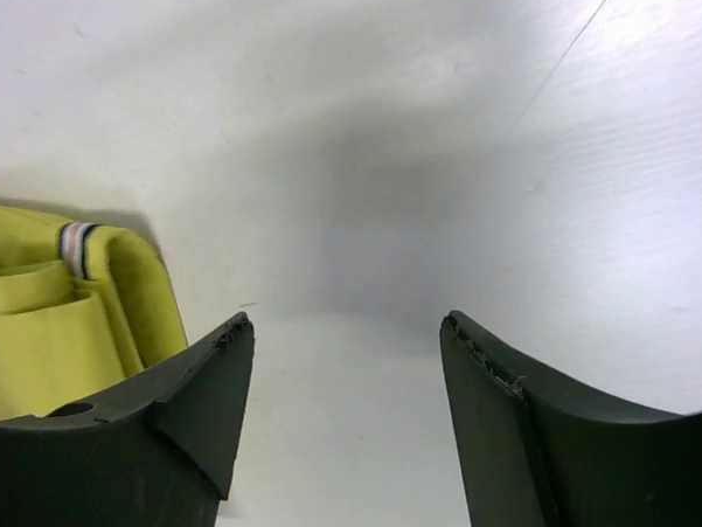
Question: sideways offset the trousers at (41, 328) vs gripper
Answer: 12.6cm to the left

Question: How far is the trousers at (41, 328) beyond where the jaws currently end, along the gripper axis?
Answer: approximately 2.1cm

